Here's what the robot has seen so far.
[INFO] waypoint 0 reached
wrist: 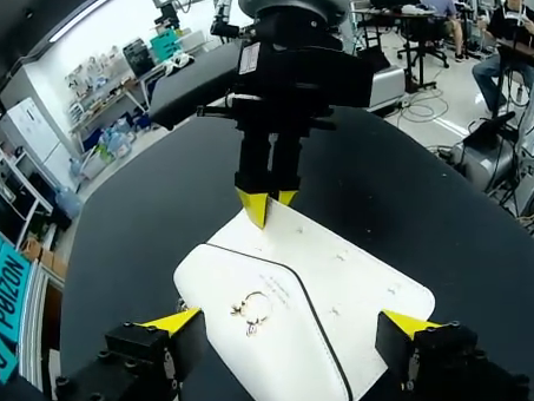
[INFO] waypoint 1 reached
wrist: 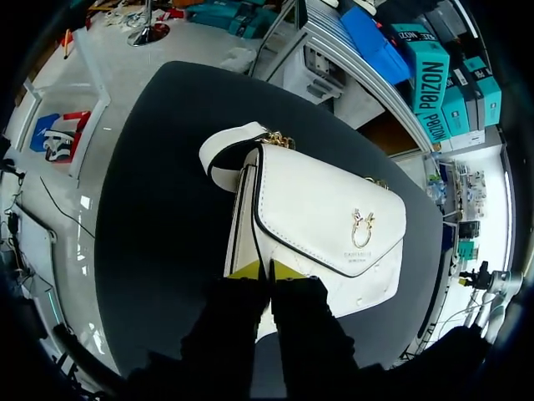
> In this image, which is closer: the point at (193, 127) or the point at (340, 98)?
point at (193, 127)
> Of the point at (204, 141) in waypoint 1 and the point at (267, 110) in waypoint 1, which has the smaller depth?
point at (204, 141) in waypoint 1
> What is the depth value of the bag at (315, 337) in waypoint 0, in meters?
0.141
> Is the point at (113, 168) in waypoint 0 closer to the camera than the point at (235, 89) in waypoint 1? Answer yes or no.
no
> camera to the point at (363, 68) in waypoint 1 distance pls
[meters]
0.371
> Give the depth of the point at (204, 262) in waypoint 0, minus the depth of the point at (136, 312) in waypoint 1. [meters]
0.130
